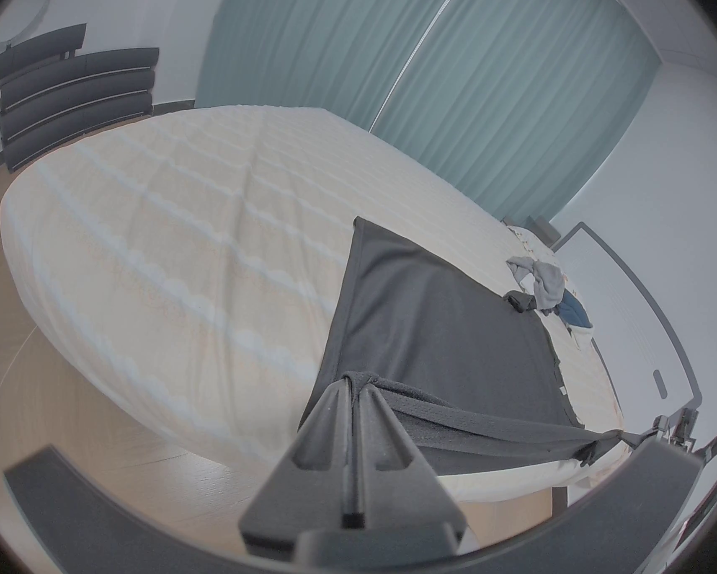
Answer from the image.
distant one of the point at (393, 355), the point at (313, 163) = the point at (313, 163)
distance camera to the point at (382, 371) = 193 millimeters
camera range to the point at (370, 347) = 210 millimeters
